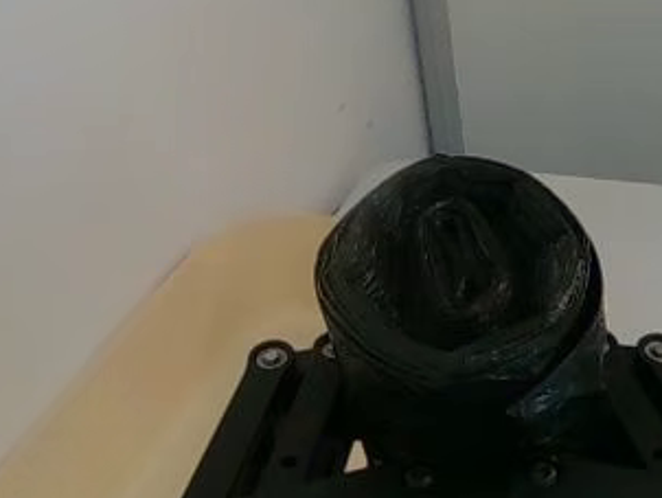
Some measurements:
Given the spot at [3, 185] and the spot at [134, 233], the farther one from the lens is the spot at [134, 233].
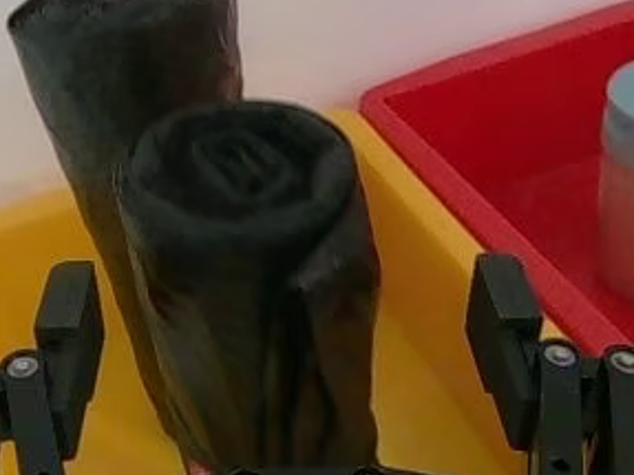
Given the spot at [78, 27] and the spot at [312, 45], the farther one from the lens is the spot at [312, 45].
